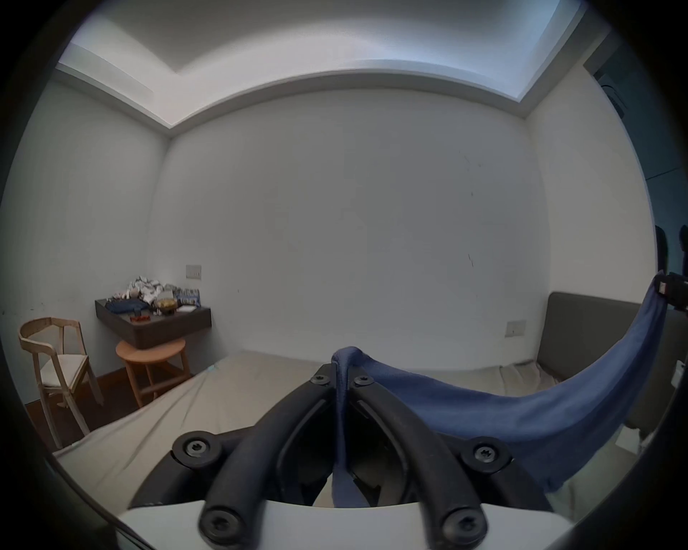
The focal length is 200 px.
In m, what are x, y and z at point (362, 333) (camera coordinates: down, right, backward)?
(0.322, 0.098, -1.102)

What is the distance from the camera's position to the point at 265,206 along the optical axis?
1.094m

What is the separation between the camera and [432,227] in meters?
1.021

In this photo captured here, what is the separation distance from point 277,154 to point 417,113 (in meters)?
0.921

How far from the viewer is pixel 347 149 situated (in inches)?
40.47

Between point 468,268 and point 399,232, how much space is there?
0.453 meters

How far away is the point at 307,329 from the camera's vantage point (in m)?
1.127

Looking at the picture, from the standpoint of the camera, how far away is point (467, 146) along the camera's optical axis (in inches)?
37.54

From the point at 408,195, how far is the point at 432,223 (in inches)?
7.99

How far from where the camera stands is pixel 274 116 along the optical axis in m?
1.046

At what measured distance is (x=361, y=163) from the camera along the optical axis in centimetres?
102.8

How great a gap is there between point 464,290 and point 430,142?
90.1cm

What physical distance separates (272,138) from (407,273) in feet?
3.871

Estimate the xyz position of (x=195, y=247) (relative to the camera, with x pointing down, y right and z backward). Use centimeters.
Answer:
(-19.6, -102.7, -115.8)

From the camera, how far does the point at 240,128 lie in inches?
42.19

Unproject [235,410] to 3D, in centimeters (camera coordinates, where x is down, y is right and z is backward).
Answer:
(45.9, -37.3, -53.4)

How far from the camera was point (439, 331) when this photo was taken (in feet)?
3.480

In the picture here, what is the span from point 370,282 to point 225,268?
897 millimetres
